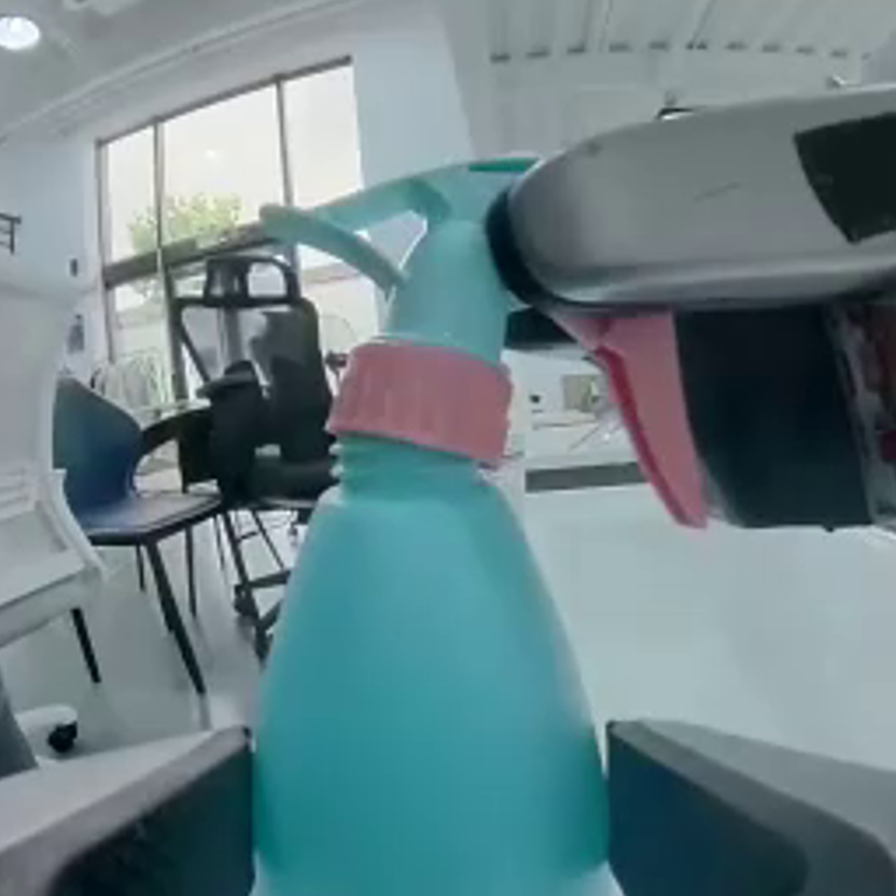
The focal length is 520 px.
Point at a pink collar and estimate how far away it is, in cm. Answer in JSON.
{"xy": [421, 407], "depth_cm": 9.4}
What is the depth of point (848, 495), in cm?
12.4
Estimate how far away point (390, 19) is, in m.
3.930
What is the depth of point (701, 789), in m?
0.073
